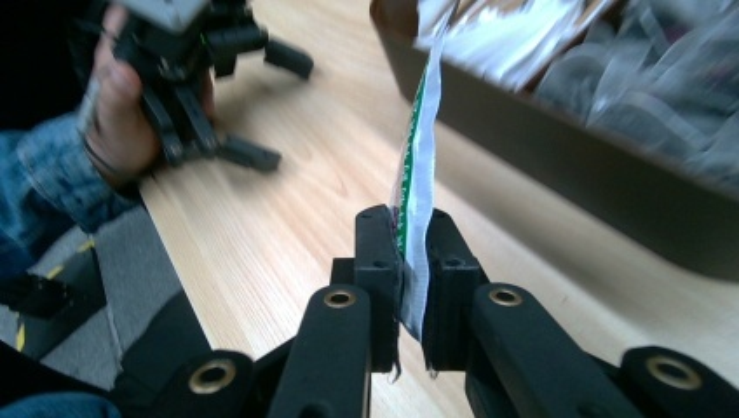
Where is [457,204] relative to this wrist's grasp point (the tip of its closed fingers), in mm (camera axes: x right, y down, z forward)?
(43, -9, 108)

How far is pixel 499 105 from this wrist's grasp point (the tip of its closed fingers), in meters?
0.105

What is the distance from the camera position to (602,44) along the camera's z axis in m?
0.179

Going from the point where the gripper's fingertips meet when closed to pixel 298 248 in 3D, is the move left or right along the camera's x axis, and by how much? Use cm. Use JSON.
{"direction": "left", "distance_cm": 5.4}

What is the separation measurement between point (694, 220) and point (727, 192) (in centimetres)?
2.1

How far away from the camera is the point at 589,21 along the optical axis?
18.4 cm

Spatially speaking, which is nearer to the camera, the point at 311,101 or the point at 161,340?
the point at 311,101

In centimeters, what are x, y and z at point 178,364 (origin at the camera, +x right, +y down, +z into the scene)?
(-15.9, 13.1, 31.5)

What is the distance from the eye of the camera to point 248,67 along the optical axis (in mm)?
372

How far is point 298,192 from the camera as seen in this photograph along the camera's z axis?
269mm

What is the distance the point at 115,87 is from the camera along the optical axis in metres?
0.239

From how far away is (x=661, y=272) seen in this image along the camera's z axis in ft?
0.549

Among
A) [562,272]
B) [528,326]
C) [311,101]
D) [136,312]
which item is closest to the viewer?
[528,326]

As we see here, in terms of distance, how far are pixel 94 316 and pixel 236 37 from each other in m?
1.319

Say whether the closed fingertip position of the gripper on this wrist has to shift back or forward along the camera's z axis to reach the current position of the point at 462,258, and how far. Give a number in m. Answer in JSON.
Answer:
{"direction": "back", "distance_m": 0.036}

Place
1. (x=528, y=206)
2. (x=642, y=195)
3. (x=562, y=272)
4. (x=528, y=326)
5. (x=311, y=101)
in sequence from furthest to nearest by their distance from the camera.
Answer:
(x=311, y=101) → (x=528, y=206) → (x=562, y=272) → (x=642, y=195) → (x=528, y=326)

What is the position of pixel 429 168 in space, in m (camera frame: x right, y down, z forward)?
(0.013, -0.009, 0.084)

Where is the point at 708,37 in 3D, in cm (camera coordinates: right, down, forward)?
(13.8, -6.9, 15.3)

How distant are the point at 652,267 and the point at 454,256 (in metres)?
0.145

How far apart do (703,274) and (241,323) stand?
0.770ft

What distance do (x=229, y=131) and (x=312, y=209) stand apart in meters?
0.132

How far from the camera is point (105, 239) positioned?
1.390 metres

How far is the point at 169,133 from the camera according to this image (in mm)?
247

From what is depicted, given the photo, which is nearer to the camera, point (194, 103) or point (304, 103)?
point (194, 103)

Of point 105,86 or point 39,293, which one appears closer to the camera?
point 105,86

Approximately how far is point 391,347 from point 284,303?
164 mm

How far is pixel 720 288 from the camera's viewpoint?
6.20 inches
